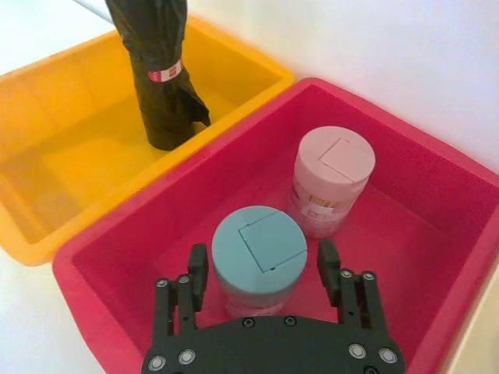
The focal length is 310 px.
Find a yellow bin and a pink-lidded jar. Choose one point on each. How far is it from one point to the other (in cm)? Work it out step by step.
Yellow bin: at (76, 153), depth ≈ 29.5 cm
Pink-lidded jar: at (335, 163), depth ≈ 19.1 cm
Offset across the image ≈ 22.2 cm
Depth offset = 29.5 − 19.1 = 10.4 cm
Total distance = √(offset across the image² + depth offset²) = √(22.2² + 10.4²) = 24.5 cm
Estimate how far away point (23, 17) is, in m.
0.441
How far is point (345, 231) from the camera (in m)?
0.252
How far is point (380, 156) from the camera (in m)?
0.256
